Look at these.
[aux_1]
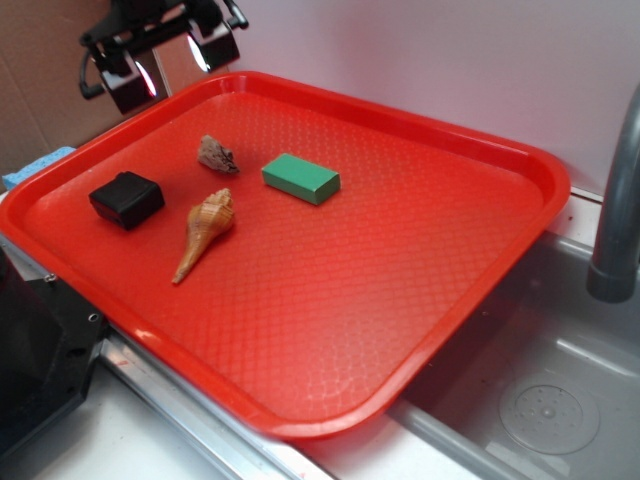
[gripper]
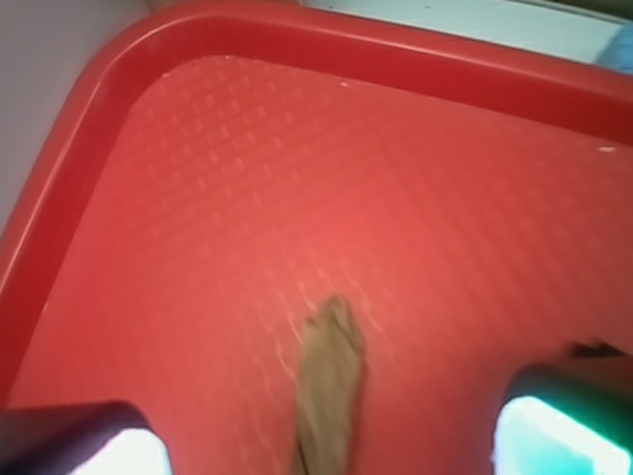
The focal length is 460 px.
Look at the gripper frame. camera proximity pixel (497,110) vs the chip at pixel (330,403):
The chip at pixel (330,403).
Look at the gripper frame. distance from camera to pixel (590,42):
0.18 m.
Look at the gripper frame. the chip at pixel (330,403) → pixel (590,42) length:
0.17 m.
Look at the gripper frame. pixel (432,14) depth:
0.19 m.
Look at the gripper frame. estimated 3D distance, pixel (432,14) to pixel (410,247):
0.10 m.
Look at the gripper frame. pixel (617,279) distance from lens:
0.14 m.
